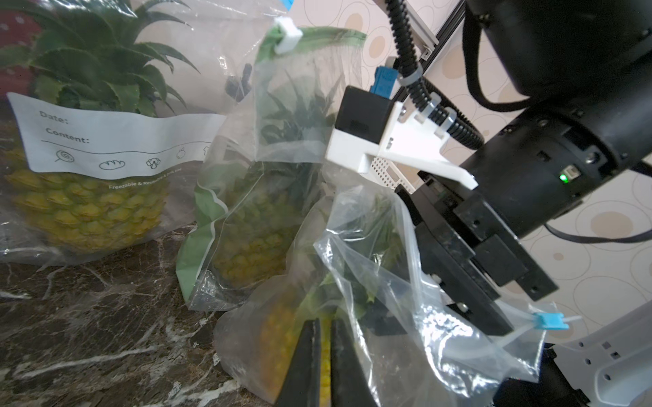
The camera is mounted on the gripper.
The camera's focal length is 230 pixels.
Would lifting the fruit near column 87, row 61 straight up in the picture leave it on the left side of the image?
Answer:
Yes
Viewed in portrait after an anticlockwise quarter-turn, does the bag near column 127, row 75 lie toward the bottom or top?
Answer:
Bottom
